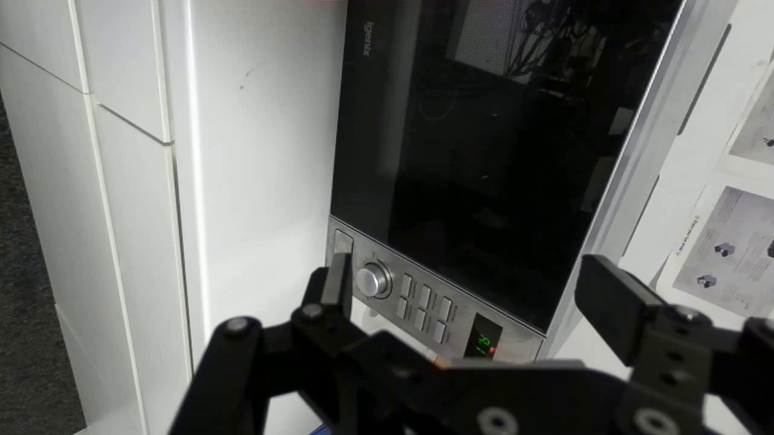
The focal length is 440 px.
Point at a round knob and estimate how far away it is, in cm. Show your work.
Position in the image: (372, 281)
Edges: (365, 265), (378, 293)
Size in the image = √((378 − 365)² + (293 − 265)²) = 31 px
True size ≈ 2.9 cm
Depth = focal length × true size / size in the image = 440 × 2.9 / 31 = 41.2 cm
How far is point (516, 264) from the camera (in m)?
0.314
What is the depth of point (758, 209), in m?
0.528
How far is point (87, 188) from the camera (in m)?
0.513
